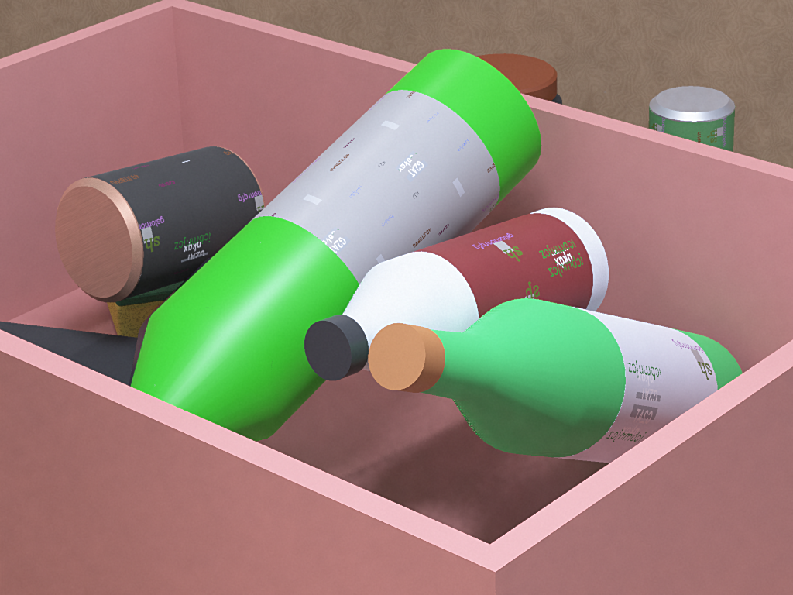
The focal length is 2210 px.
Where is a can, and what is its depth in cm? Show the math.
Pixel: (153, 221)
Edges: (59, 252), (261, 191)
Apparent size = √((261 - 59)² + (252 - 191)²) = 211 px
Physical size ≈ 12.6 cm
Depth = focal length · physical size / apparent size = 2210 · 12.6 / 211 = 132.0 cm
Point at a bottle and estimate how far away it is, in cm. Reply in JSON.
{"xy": [465, 284], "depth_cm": 109.8}
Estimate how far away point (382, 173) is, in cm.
116.7
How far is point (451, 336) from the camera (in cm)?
100.0
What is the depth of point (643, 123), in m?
1.744
